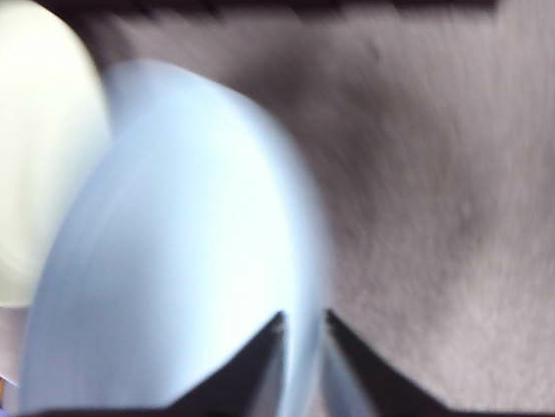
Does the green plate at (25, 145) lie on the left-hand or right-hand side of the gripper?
Left.
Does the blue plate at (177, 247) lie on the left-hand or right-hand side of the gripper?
Left.
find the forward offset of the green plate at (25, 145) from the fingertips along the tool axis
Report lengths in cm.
Approx. 23.2 cm.
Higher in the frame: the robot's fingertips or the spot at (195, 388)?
The robot's fingertips.
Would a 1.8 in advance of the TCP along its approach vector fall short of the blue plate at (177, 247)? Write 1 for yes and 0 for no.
1
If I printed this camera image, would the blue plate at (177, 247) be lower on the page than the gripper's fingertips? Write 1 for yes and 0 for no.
0.
